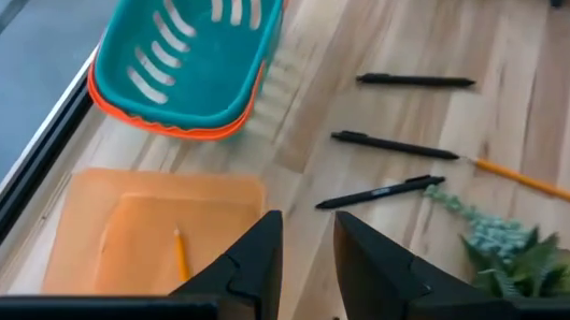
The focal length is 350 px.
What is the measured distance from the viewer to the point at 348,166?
1.293 feet

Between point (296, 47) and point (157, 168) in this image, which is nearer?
point (157, 168)

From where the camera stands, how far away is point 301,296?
34.7cm

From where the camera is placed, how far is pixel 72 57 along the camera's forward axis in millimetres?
1527

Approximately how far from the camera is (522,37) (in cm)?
45.5

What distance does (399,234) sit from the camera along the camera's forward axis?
0.367m

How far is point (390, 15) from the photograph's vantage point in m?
0.472

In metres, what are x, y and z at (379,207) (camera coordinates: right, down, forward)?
(0.102, 0.052, 0.377)

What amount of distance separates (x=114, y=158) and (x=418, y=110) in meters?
0.363

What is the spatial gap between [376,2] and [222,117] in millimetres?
305

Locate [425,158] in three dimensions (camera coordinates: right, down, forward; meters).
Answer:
(0.159, -0.002, 0.396)

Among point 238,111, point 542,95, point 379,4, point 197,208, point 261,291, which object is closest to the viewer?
point 261,291

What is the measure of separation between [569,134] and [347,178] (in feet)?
0.869

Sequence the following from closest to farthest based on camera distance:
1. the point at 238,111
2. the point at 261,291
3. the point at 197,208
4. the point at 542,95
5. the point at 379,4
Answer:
the point at 261,291 < the point at 238,111 < the point at 197,208 < the point at 542,95 < the point at 379,4

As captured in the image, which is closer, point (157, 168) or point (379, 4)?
point (157, 168)

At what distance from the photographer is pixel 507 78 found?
432 millimetres

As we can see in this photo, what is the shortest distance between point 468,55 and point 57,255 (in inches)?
20.03

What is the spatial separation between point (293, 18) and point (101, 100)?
0.884 ft

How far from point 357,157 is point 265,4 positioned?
8.58 inches

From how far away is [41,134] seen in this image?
40.0 cm

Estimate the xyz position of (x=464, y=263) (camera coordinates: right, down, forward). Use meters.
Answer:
(0.184, 0.107, 0.355)

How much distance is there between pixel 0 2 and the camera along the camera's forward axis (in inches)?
64.96
